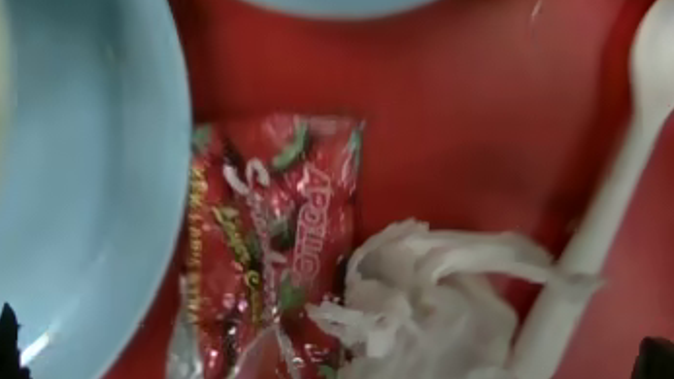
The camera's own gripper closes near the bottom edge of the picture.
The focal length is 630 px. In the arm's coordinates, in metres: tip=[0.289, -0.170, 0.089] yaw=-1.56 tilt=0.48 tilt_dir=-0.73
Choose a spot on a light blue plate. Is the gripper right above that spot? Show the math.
Light blue plate: pixel (105, 185)
Where the gripper would land: (224, 240)
Gap right in the image ≈ -0.031 m
Gap up in the image ≈ 0.015 m
Image right, in the arm's axes = (cos(yaw), sin(yaw)) = (cos(-1.56), sin(-1.56)) = (0.011, -1.000)
Image up, in the arm's axes = (-sin(yaw), cos(yaw)) = (1.000, 0.011)
Move = gap right · image right + gap up · image up = -0.031 · (0.011, -1.000) + 0.015 · (1.000, 0.011) = (0.015, 0.031) m
New position = tip + move = (0.289, -0.170) + (0.015, 0.031) = (0.304, -0.139) m
Length of the move = √(0.015² + 0.031²) = 0.034 m
Lined up (within 0.02 m)? 0.034 ≥ 0.02, so no
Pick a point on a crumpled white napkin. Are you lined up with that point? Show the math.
Crumpled white napkin: pixel (436, 325)
Where the gripper would land: (224, 240)
Gap right in the image ≈ 0.067 m
Gap up in the image ≈ -0.034 m
Image right, in the arm's axes = (cos(yaw), sin(yaw)) = (cos(-1.56), sin(-1.56)) = (0.011, -1.000)
Image up, in the arm's axes = (-sin(yaw), cos(yaw)) = (1.000, 0.011)
Move = gap right · image right + gap up · image up = 0.067 · (0.011, -1.000) + (-0.034) · (1.000, 0.011) = (-0.033, -0.067) m
New position = tip + move = (0.289, -0.170) + (-0.033, -0.067) = (0.256, -0.237) m
Length of the move = √((-0.033)² + (-0.067)²) = 0.075 m
Lined up (within 0.02 m)? 0.075 ≥ 0.02, so no
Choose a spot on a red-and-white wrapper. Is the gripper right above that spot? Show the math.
Red-and-white wrapper: pixel (272, 306)
Where the gripper would land: (224, 240)
Gap right in the image ≈ 0.014 m
Gap up in the image ≈ -0.021 m
Image right, in the arm's axes = (cos(yaw), sin(yaw)) = (cos(-1.56), sin(-1.56)) = (0.011, -1.000)
Image up, in the arm's axes = (-sin(yaw), cos(yaw)) = (1.000, 0.011)
Move = gap right · image right + gap up · image up = 0.014 · (0.011, -1.000) + (-0.021) · (1.000, 0.011) = (-0.021, -0.014) m
New position = tip + move = (0.289, -0.170) + (-0.021, -0.014) = (0.268, -0.184) m
Length of the move = √((-0.021)² + (-0.014)²) = 0.025 m
Lined up (within 0.02 m)? 0.025 ≥ 0.02, so no
